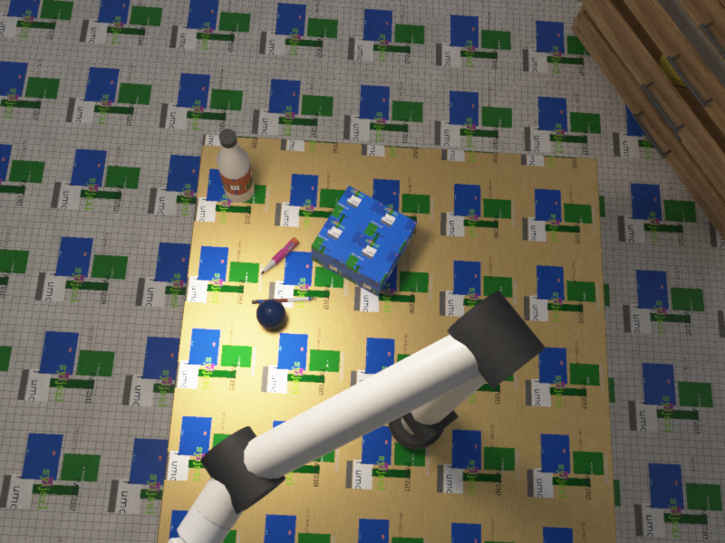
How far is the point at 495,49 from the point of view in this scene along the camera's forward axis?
2.56 metres

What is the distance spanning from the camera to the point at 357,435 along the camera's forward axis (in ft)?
3.30

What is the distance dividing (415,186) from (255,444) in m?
0.77

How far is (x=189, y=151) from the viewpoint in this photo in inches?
94.34

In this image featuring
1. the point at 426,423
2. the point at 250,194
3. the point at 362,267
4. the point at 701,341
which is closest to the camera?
the point at 426,423

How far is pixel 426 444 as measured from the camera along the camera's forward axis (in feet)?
4.83

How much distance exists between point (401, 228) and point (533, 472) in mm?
517

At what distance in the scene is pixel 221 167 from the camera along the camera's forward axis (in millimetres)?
1496

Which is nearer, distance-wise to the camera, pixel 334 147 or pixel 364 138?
pixel 334 147

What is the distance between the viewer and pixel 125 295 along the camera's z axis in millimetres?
2253

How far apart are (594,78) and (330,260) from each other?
4.625ft

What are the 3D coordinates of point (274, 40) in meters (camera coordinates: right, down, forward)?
(-0.275, -0.722, 2.526)

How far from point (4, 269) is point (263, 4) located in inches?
44.36

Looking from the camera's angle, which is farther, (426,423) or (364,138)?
(364,138)

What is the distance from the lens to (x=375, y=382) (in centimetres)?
98.4

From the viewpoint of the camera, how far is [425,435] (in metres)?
1.34

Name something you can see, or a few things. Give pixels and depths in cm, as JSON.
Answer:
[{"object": "ball", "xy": [270, 313], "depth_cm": 150.7}, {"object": "box", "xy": [362, 240], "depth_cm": 153.0}]

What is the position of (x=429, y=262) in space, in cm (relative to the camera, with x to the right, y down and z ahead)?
(13.3, -1.7, 161.3)
